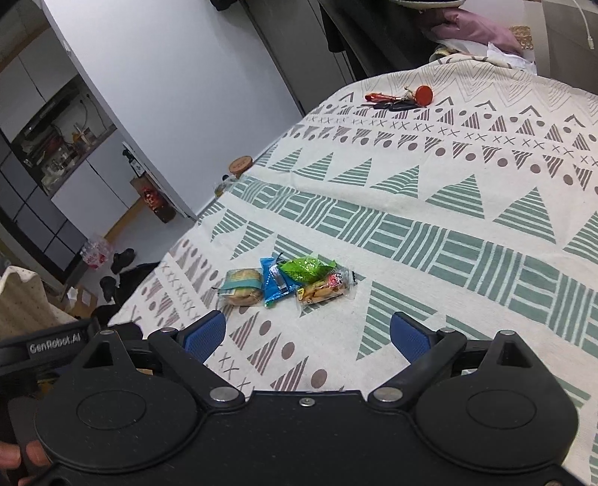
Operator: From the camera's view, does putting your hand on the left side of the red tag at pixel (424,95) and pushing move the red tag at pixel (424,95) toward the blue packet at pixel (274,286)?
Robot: No
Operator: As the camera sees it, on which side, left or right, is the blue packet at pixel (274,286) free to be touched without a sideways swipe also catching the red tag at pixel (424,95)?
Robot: Left
